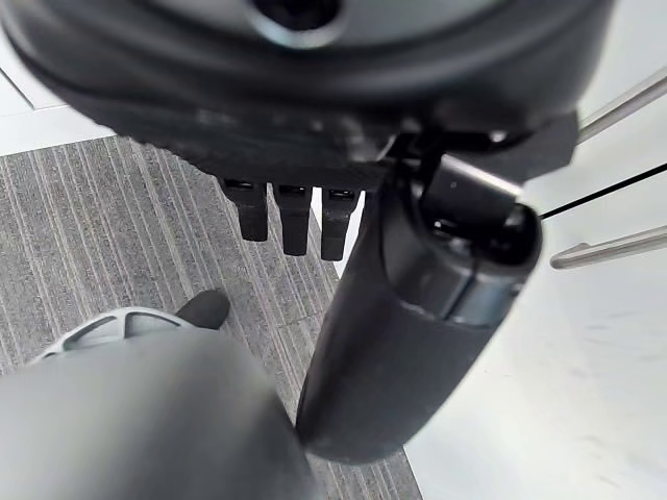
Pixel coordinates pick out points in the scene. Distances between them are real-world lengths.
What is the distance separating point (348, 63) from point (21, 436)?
0.10 metres

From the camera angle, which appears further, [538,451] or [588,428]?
[538,451]

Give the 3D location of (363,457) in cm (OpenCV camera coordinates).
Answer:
(0.4, 5.3, 8.5)

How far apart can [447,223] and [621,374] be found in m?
0.22

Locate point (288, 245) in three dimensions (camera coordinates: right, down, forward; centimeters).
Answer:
(-3.3, -0.9, 17.7)

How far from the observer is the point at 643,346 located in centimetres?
18.1

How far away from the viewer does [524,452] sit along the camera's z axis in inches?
12.55

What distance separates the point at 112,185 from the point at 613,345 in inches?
28.56

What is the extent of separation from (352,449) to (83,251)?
0.65 metres

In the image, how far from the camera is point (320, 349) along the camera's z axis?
0.267 ft

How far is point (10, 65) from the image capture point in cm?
39.5

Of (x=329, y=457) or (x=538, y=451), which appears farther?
(x=538, y=451)

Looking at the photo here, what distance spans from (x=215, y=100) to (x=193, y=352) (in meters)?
0.12

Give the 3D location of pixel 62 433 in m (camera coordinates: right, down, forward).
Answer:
(-0.061, 0.037, 0.067)

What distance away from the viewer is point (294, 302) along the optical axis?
0.63m

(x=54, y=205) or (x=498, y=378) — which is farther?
(x=54, y=205)

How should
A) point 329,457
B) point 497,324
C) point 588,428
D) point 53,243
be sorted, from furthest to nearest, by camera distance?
1. point 53,243
2. point 588,428
3. point 329,457
4. point 497,324

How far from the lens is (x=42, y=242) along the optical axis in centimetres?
52.6

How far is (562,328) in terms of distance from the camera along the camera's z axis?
0.744 feet

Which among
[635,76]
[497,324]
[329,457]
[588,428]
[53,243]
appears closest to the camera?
[497,324]

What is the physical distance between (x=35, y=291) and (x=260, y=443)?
627mm

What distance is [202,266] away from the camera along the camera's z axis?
0.59 metres

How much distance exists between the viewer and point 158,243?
57.8cm
